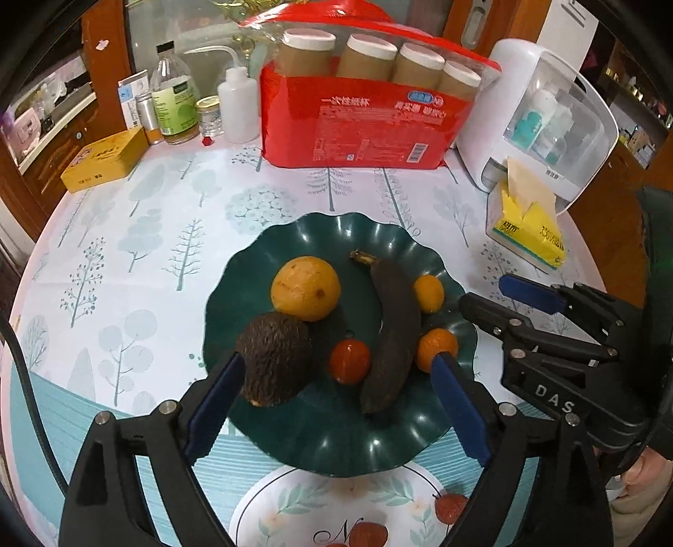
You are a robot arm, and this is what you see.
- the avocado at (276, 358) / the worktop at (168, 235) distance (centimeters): 22
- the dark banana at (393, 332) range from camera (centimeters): 20
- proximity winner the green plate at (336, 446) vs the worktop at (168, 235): green plate
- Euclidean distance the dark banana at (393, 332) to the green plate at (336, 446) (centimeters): 10
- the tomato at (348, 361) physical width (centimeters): 3
